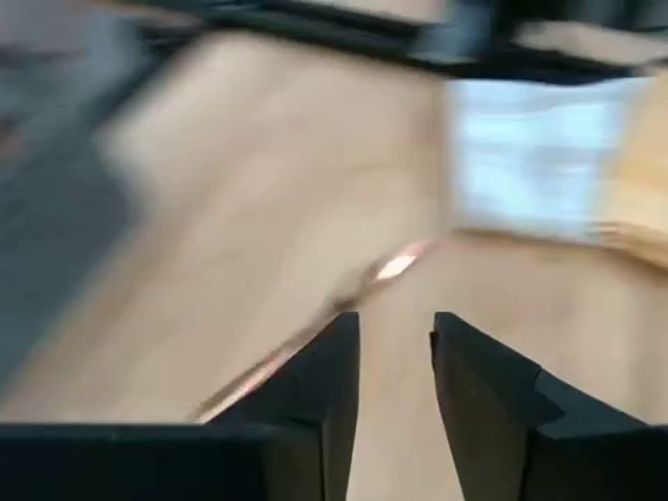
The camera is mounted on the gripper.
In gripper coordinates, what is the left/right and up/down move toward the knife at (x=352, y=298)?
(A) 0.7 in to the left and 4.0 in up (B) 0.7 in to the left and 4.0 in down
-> B
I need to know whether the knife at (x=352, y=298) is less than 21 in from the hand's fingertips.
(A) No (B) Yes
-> B
